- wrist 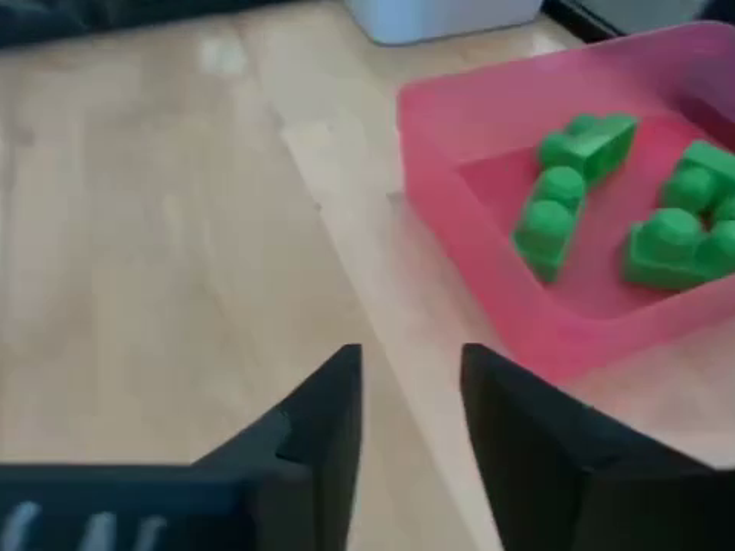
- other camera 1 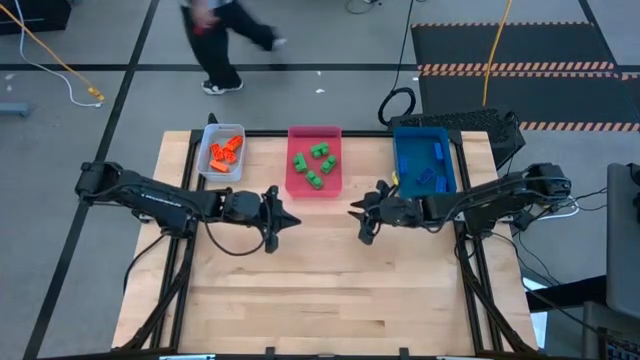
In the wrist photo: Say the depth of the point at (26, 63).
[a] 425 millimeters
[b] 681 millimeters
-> a
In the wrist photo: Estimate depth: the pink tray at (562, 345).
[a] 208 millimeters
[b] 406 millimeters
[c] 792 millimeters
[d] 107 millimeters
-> a
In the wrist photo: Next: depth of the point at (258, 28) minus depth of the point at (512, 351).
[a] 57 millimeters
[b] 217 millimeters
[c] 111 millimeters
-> b
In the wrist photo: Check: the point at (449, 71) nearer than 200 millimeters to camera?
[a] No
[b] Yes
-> a
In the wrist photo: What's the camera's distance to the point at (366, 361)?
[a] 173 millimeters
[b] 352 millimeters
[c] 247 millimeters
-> c
